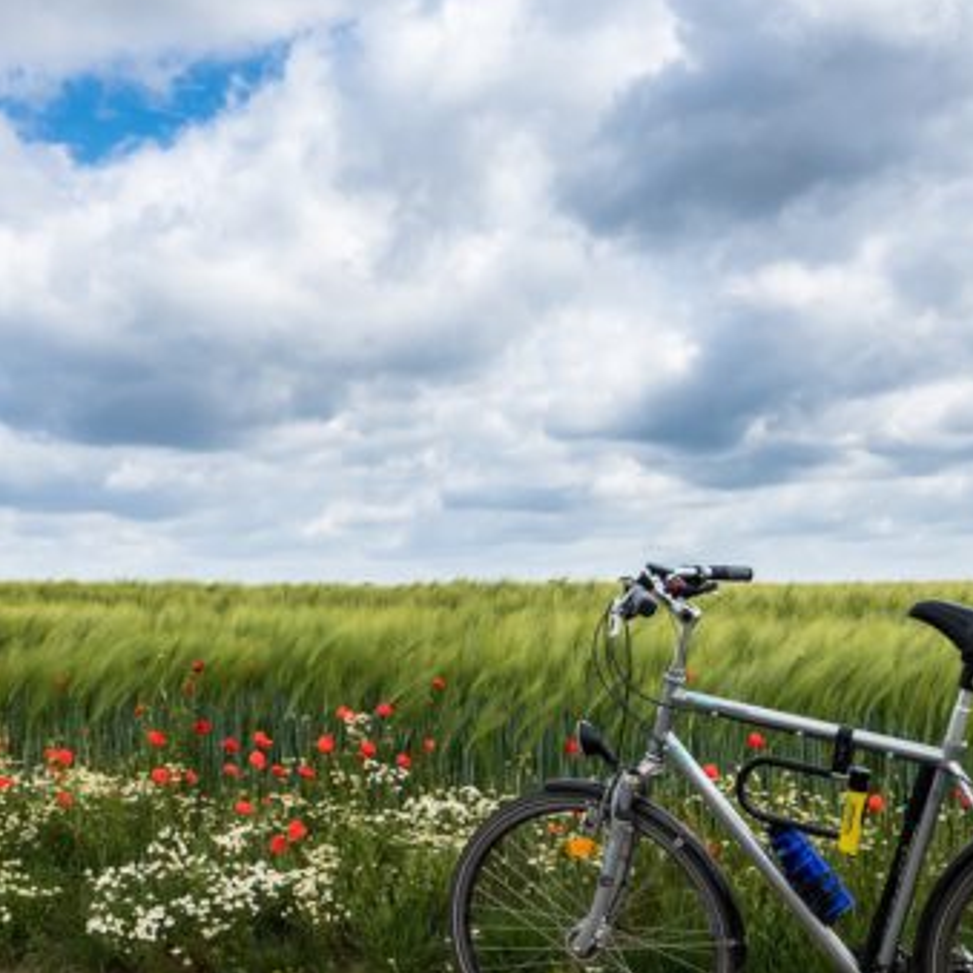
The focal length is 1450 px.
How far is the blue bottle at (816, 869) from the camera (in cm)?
466.8
